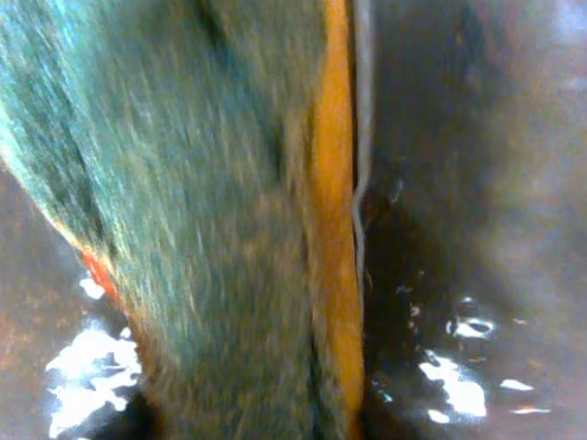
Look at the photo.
On the wrist cam picture, the sponge at (217,222) is away from where the fingers aim, vertically, by 4.6 cm up.
The sideways correction needed to align the end effector with the sponge at (217,222) is 0.5 cm to the left.
The depth at the sponge at (217,222) is 6.5 cm.
